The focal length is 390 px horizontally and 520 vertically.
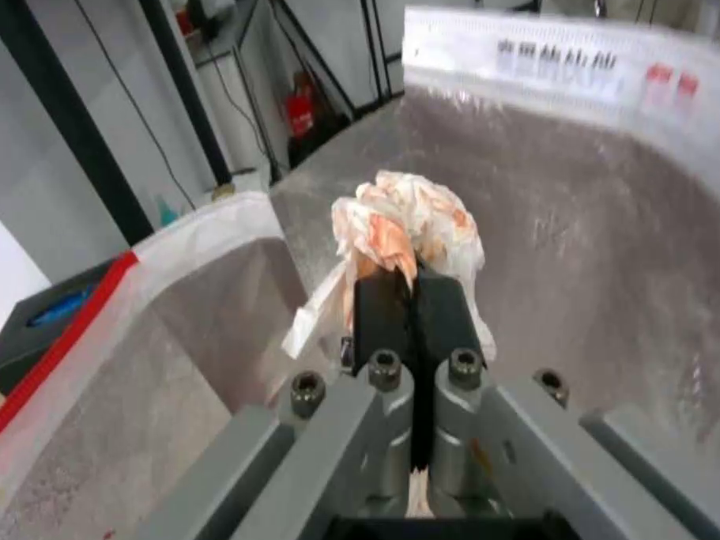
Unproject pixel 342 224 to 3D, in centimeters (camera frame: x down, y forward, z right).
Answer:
(-1.2, 13.7, -0.6)

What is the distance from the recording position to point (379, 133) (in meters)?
0.234

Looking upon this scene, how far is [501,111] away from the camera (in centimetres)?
19.2

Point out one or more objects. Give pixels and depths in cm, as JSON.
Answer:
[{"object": "crumpled white tissue", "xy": [412, 219], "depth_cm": 14.1}]

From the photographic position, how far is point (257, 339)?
10.65 inches

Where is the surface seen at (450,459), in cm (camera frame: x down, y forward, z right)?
(3.4, 9.2, 2.2)

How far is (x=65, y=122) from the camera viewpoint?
0.685 metres

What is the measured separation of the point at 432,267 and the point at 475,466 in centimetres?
6.0

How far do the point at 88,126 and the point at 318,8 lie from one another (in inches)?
83.87

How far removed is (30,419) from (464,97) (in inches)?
10.09

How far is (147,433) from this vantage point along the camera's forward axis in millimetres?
247

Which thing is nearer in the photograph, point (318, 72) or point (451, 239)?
point (451, 239)

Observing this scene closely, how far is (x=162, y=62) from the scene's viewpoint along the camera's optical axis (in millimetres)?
1156

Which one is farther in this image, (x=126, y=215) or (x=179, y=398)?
(x=126, y=215)

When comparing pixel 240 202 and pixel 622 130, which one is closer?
pixel 622 130

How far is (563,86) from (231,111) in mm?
1618

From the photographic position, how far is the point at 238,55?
1597 millimetres

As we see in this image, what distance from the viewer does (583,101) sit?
168 mm
